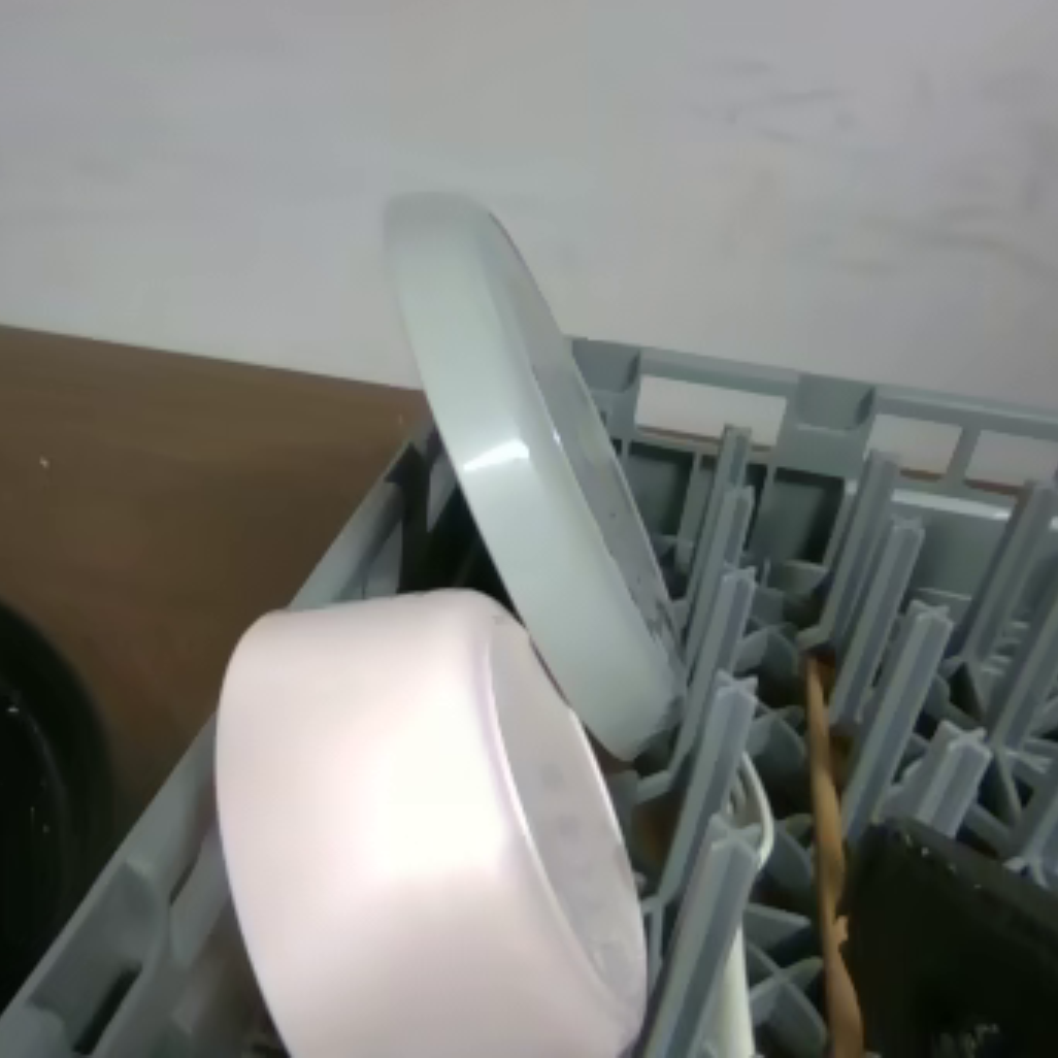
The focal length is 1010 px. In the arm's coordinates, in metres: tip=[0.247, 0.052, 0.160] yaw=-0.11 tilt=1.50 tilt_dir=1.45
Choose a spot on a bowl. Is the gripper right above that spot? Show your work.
Bowl: pixel (422, 846)
Where the gripper would land: below the image
Offset right in the image: about 0.011 m
Offset up in the image: about 0.059 m
Image right, in the arm's axes = (cos(yaw), sin(yaw)) = (cos(-0.11), sin(-0.11)) = (0.994, -0.110)
Image up, in the arm's axes = (-sin(yaw), cos(yaw)) = (0.110, 0.994)
Move = offset right * image right + offset up * image up = 0.011 * (0.994, -0.110) + 0.059 * (0.110, 0.994) = (0.017, 0.057) m
Target = tip + move = (0.247, 0.052) + (0.017, 0.057) = (0.264, 0.109) m
Length of the move = sqrt(0.017^2 + 0.057^2) = 0.059 m
Lined up (within 0.02 m)? 0.059 >= 0.02, so no
